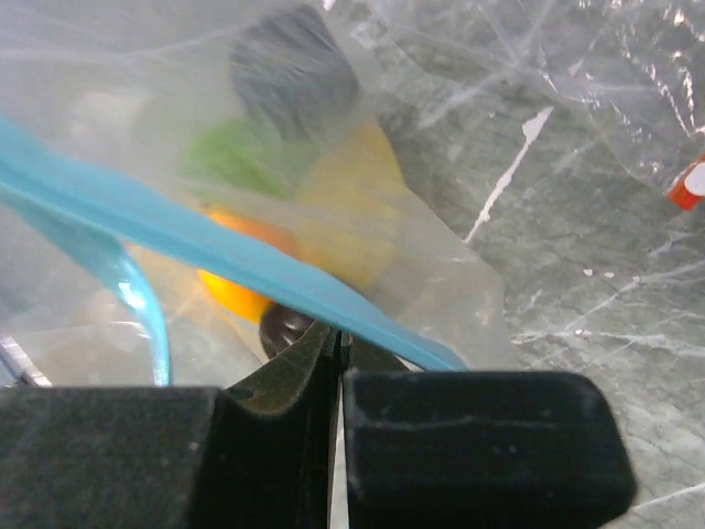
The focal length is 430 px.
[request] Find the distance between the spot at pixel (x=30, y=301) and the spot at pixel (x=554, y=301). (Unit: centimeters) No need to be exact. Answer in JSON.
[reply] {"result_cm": 55}
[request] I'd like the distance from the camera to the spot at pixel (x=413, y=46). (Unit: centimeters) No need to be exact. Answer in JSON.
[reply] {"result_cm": 29}
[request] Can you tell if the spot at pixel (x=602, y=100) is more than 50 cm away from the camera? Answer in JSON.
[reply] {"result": false}
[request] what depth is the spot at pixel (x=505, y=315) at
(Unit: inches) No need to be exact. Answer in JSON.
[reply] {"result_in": 11}
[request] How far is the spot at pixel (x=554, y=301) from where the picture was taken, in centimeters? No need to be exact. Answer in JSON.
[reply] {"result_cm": 26}
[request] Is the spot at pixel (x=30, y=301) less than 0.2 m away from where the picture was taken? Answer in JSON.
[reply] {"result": false}
